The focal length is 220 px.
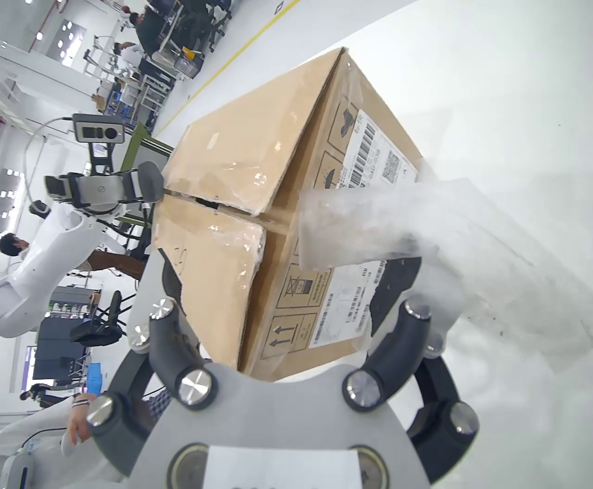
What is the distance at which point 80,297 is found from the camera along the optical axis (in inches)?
161.06

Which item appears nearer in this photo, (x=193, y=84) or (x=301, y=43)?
(x=301, y=43)

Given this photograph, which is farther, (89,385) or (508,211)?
(89,385)

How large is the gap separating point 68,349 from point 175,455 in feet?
18.911

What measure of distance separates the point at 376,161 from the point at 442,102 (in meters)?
0.142

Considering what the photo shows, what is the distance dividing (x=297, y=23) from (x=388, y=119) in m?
2.467

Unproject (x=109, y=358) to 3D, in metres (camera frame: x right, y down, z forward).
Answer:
(-2.863, 1.956, 3.401)

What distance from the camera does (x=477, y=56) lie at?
205 millimetres

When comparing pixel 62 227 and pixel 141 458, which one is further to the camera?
pixel 62 227

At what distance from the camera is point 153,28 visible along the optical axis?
3.314 m

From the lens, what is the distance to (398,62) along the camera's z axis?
0.276 meters

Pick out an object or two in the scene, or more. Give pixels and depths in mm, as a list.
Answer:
- box (241, 153): 183 mm

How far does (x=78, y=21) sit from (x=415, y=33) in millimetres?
6959

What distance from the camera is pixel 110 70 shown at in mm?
4109

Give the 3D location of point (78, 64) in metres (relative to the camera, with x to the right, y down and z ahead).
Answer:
(-4.355, -3.613, 4.152)

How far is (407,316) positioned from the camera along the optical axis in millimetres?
68

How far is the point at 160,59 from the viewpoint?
3.642 meters

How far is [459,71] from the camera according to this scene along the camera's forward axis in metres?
0.218
